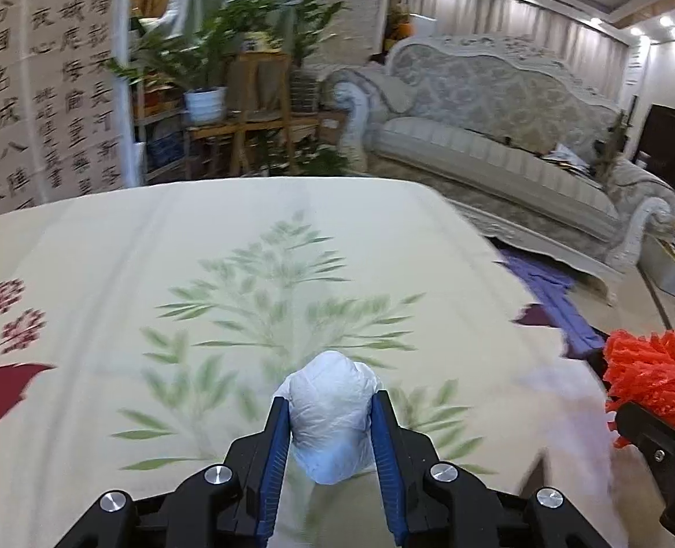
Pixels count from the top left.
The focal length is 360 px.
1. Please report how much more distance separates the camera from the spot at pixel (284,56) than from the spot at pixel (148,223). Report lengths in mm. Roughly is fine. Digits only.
885
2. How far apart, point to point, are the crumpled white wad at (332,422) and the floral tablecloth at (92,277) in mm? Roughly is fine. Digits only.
226
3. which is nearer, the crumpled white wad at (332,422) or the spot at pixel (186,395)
crumpled white wad at (332,422)
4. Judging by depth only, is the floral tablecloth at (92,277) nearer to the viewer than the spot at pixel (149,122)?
yes
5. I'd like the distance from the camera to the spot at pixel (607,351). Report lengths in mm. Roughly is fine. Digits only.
141
